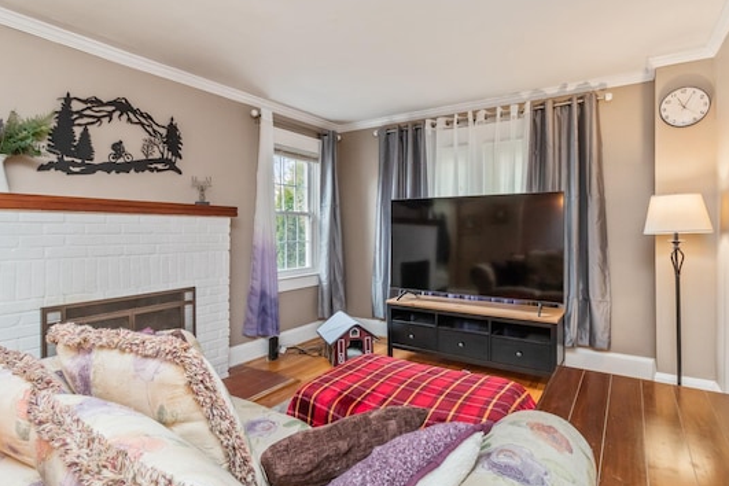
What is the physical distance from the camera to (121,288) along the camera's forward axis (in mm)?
2633

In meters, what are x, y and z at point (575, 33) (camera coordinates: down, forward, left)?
(-1.28, 2.56, -1.29)

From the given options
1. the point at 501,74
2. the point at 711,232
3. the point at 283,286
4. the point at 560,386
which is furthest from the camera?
the point at 283,286

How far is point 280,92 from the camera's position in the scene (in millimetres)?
3516

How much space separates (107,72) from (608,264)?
3.91 meters

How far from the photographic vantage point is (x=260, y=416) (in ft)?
5.40

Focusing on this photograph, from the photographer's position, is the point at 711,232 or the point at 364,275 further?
the point at 364,275

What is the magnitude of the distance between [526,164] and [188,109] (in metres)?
2.81

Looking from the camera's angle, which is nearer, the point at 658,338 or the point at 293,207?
the point at 658,338

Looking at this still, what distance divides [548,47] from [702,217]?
1413 millimetres

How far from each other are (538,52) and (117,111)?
2.86 metres

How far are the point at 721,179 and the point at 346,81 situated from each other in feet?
8.67

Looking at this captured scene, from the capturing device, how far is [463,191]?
3902mm

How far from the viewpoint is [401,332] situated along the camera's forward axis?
146 inches

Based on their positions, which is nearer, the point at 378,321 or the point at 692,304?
the point at 692,304

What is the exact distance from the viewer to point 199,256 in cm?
312

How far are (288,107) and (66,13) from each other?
1985mm

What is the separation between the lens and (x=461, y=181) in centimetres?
392

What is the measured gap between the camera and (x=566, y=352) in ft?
11.5

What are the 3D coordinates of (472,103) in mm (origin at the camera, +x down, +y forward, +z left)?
(-1297, 3857, -1000)

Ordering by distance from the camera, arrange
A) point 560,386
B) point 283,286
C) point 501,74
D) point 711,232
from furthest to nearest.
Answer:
point 283,286 → point 501,74 → point 711,232 → point 560,386

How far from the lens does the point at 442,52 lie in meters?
2.78

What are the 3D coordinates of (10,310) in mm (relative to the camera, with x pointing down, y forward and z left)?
(360, 2124, 1883)
